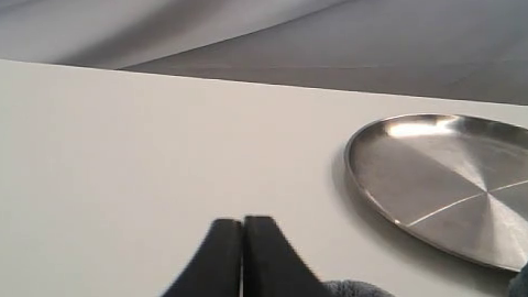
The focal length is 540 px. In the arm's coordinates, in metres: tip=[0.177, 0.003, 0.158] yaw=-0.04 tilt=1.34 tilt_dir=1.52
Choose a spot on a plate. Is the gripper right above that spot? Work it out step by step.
Plate: pixel (472, 187)
Going straight down, the gripper lands: below the image
Offset right in the image ≈ 0.226 m
Offset up in the image ≈ 0.306 m
Image right, in the arm's axes = (cos(yaw), sin(yaw)) = (cos(-0.04), sin(-0.04)) = (0.999, -0.040)
Image up, in the arm's axes = (-sin(yaw), cos(yaw)) = (0.040, 0.999)
Move = offset right × image right + offset up × image up = 0.226 × (0.999, -0.040) + 0.306 × (0.040, 0.999) = (0.238, 0.297) m
Goal = tip + move = (0.177, 0.003) + (0.238, 0.297) = (0.415, 0.300) m
Distance to move = √(0.238² + 0.297²) = 0.381 m
Lined up (within 0.02 m)? 0.381 ≥ 0.02, so no
